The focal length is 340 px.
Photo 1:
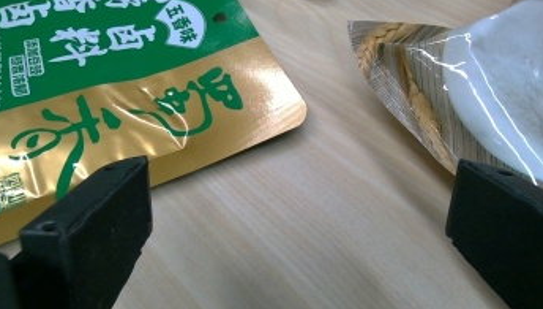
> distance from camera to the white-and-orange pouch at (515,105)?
13.1 cm
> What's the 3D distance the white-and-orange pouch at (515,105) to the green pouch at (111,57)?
17.8 cm
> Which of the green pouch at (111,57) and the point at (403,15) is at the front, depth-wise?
the green pouch at (111,57)
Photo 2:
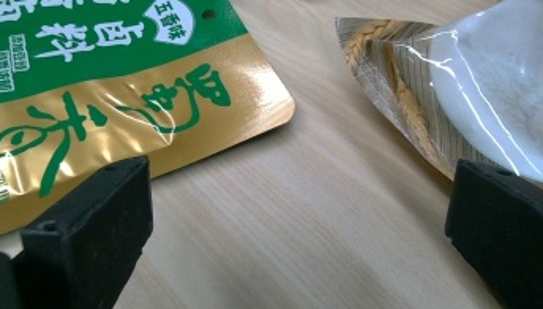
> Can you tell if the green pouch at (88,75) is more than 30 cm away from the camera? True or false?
false
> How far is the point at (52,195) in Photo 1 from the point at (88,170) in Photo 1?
1.6 cm
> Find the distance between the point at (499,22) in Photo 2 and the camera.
13.6 cm
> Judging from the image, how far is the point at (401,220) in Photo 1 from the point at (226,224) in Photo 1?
6.9 cm
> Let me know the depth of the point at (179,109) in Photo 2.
15.3 cm
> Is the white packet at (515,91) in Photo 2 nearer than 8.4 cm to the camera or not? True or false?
false
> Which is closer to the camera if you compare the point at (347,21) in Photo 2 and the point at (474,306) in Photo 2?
the point at (474,306) in Photo 2
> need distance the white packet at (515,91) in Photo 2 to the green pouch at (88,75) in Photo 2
18.2 cm
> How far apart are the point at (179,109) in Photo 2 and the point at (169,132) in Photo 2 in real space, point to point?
1.2 cm
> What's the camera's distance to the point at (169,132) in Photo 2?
14.8 cm
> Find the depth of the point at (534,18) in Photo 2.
13.9 cm
